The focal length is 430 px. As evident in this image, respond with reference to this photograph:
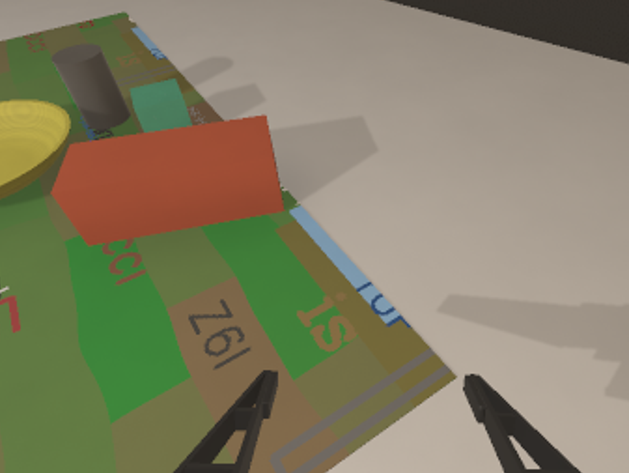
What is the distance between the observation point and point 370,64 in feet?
1.305

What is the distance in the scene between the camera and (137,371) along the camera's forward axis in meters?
0.201

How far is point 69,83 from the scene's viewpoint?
329mm

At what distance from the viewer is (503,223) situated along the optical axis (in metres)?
0.242

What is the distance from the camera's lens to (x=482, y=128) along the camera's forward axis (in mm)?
311

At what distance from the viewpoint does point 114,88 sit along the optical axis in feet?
1.132

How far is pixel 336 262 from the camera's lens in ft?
0.766

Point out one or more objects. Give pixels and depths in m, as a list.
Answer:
- block (168, 180): 0.239 m
- cube (159, 105): 0.308 m
- cylinder (92, 85): 0.330 m

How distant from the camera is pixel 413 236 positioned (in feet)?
0.794

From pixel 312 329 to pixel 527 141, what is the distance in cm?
20.8

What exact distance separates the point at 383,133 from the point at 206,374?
0.209 m

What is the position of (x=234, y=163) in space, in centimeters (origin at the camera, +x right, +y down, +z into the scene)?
(-4.2, -3.9, 23.8)

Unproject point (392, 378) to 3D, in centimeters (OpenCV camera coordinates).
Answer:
(3.5, 6.2, 18.4)
